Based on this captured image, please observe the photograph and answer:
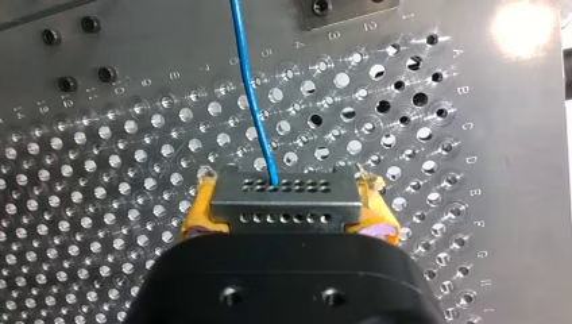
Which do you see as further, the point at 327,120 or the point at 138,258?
the point at 138,258

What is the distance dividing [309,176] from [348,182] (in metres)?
0.012

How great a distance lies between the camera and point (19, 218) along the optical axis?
0.308 m

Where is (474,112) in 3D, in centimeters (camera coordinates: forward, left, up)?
(22.5, -10.5, 3.0)

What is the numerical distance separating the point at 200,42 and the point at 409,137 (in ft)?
0.446

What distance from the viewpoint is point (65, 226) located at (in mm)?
304

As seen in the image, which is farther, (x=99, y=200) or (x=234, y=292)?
(x=99, y=200)

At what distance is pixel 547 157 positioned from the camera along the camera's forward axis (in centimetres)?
22.4

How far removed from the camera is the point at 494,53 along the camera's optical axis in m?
0.215

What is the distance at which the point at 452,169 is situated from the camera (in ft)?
0.773

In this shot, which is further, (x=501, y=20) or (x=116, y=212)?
(x=116, y=212)

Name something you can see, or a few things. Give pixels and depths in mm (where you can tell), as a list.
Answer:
- grey connector (283,208): 112 mm
- blue cable (252,95)

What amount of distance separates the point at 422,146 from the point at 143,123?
0.176 metres

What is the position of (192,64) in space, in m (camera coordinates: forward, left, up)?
(0.248, 0.057, 0.063)

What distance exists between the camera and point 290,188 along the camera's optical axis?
0.118 m

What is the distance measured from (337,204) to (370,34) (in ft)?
0.471

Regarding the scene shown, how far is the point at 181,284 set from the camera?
75 millimetres

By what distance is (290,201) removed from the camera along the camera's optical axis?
4.40 inches
